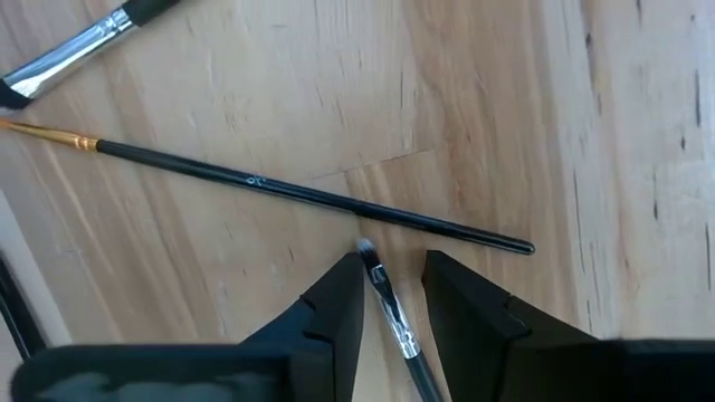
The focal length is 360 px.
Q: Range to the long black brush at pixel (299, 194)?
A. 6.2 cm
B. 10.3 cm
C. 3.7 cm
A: B.
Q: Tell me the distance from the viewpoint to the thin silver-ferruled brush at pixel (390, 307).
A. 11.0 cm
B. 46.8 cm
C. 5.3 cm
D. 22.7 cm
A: A.
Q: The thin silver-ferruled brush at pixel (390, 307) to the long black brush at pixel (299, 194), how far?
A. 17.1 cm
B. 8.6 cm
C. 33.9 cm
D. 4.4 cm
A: D.
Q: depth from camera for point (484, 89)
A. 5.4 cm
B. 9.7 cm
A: B.
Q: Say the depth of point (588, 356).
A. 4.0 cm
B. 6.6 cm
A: A.
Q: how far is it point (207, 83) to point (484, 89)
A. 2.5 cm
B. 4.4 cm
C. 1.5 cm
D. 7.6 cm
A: D.
